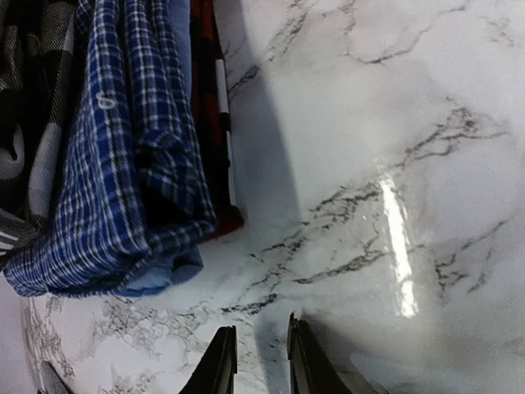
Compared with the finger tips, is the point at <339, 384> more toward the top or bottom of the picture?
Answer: The point at <339, 384> is nearer the bottom of the picture than the finger tips.
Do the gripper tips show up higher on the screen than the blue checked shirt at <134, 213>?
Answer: No.
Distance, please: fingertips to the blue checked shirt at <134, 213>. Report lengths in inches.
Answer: My estimate: 2.6 in.
